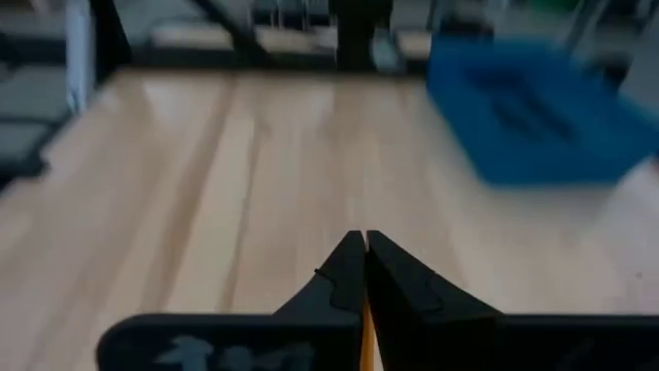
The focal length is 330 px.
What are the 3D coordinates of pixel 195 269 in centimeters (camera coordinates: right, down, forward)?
(-10.7, 6.5, 26.3)

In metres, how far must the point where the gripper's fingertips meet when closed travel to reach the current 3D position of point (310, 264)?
0.17

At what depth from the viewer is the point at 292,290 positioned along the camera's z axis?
257 mm

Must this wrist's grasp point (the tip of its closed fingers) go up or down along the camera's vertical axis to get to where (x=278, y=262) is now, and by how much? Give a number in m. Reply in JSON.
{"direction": "down", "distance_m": 0.043}

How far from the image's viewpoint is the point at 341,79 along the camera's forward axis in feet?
1.66

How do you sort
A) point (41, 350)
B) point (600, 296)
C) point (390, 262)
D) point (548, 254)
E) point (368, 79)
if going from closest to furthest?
point (390, 262) < point (41, 350) < point (600, 296) < point (548, 254) < point (368, 79)

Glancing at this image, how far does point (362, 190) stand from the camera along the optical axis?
34.0 cm

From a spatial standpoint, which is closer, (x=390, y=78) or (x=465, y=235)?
(x=465, y=235)

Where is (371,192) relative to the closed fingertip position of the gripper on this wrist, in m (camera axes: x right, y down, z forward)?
(0.030, -0.014, 0.230)

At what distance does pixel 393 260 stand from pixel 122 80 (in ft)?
1.70

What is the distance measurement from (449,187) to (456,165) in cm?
4.0

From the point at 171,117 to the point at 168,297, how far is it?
0.800 ft

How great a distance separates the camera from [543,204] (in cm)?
34.1

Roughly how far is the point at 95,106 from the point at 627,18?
464.5 cm

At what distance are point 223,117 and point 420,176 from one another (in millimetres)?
247

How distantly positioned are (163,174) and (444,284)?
1.090 feet

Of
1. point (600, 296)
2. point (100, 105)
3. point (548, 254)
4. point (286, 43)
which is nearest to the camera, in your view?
point (600, 296)

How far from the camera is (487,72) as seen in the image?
0.51 meters

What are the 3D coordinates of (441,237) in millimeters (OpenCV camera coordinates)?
(100, 45, 302)

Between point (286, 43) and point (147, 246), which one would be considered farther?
point (286, 43)

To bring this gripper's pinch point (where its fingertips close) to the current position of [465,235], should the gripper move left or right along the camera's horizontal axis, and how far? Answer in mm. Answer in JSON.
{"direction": "right", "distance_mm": 113}

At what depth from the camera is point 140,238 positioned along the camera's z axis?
0.921 ft

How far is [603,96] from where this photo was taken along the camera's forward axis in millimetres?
400

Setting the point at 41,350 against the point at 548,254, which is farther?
the point at 548,254

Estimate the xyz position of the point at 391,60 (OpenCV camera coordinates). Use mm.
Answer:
(95, -198, 519)

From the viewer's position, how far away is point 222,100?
1.457ft

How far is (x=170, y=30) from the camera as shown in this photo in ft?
1.86
